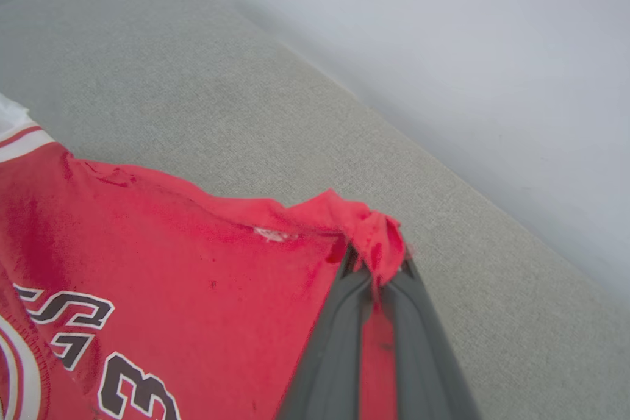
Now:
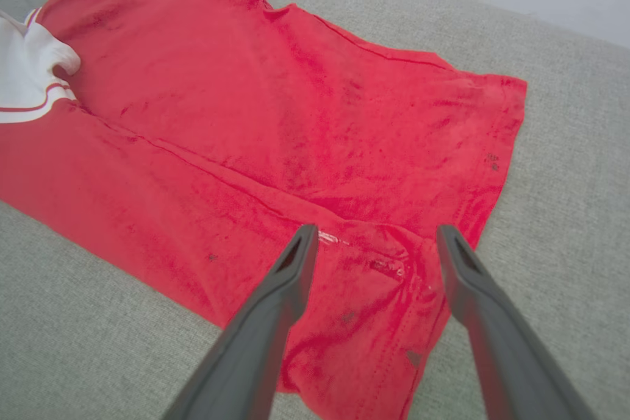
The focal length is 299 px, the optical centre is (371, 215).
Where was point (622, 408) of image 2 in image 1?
out of view
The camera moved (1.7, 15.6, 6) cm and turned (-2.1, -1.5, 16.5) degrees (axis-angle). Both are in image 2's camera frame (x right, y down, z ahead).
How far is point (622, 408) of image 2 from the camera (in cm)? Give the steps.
Same point in image 1: out of view, so can't triangulate
Depth by eye ≈ 13.9 cm
